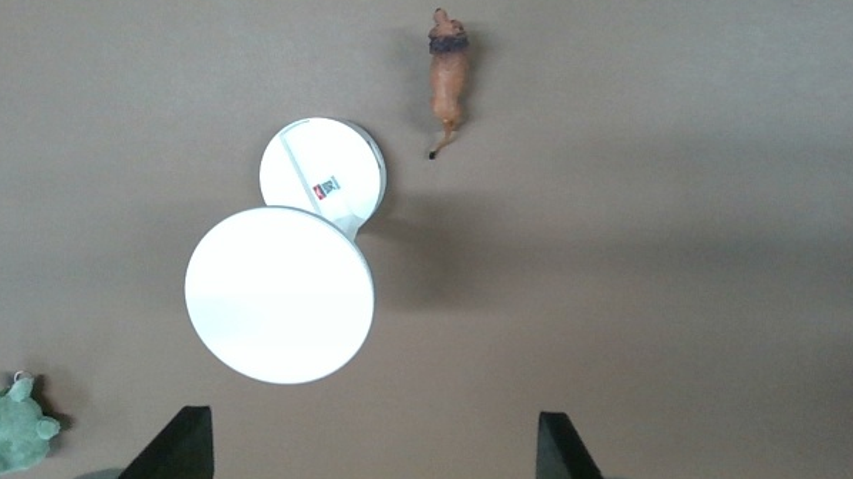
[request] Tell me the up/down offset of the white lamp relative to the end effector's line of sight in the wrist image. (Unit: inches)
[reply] up by 0.8
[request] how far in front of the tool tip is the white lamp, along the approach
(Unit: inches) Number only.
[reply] 6.7
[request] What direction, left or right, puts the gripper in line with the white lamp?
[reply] left
